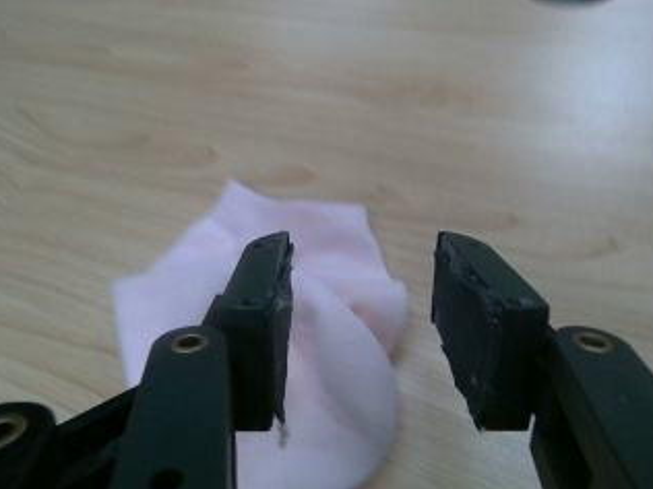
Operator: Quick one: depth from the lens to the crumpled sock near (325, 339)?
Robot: 12.2 cm
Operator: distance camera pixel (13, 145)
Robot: 24.1 cm
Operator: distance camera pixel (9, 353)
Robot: 17.2 cm
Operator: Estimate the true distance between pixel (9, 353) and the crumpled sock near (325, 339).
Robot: 13.2 cm
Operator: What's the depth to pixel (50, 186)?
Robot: 21.9 cm
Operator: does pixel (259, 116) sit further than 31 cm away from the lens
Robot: no
